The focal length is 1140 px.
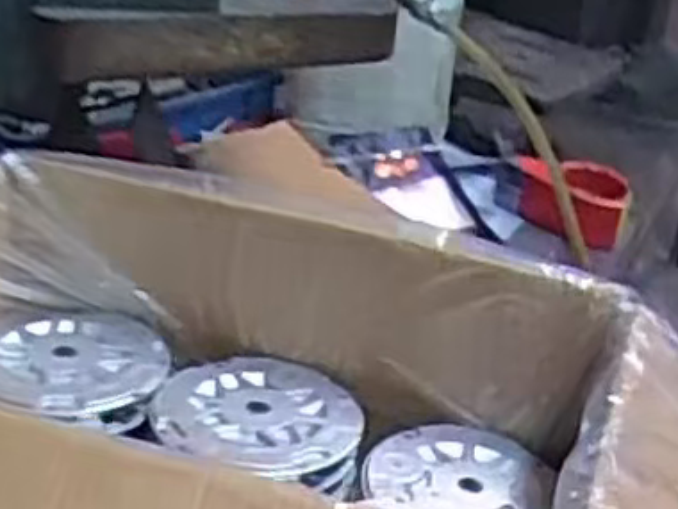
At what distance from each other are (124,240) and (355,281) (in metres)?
0.17

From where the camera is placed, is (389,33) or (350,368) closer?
(350,368)

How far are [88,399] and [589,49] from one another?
1.22m

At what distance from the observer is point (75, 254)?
2.656 feet

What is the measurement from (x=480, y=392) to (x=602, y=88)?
1099mm

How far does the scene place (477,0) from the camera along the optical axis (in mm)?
1669

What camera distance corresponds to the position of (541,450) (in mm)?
781

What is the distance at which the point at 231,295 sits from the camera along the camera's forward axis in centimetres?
80.5

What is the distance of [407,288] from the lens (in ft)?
2.47

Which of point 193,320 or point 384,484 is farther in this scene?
point 193,320

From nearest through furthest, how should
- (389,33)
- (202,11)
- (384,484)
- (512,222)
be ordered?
(384,484) < (202,11) < (389,33) < (512,222)

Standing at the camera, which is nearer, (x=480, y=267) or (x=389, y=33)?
(x=480, y=267)

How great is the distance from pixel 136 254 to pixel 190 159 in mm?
292

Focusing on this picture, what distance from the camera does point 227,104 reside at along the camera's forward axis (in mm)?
1256

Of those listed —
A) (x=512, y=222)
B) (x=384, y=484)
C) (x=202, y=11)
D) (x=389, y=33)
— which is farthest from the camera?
(x=512, y=222)

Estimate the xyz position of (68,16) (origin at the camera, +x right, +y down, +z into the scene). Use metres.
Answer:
(-0.185, -0.162, 0.804)

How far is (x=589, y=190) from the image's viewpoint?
119.9 cm

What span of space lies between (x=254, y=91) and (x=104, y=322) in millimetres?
465

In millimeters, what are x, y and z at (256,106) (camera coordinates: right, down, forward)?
(-90, -162, 1272)

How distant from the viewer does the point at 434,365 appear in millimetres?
777

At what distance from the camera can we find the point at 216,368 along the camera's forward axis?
2.604 feet

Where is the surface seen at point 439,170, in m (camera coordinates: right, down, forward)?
(0.101, -0.084, 1.150)

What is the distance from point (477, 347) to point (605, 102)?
1.16 meters
